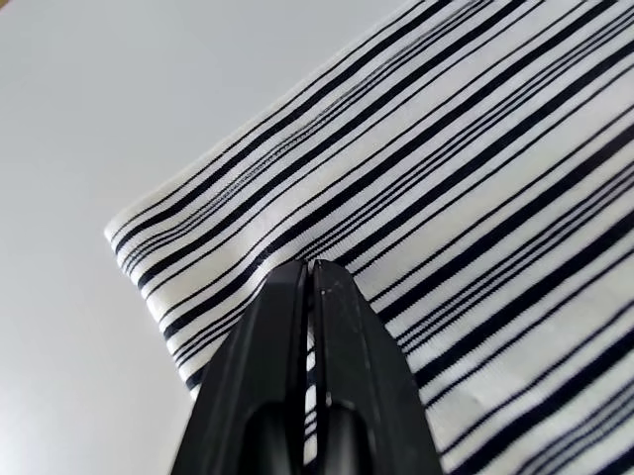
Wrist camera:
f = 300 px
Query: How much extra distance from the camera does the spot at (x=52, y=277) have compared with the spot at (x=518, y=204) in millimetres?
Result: about 27 millimeters
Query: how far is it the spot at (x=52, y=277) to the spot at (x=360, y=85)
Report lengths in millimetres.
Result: about 146 millimeters
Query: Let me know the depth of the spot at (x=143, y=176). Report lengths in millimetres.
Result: about 126 millimeters
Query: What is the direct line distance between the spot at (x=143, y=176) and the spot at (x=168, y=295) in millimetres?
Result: about 56 millimeters
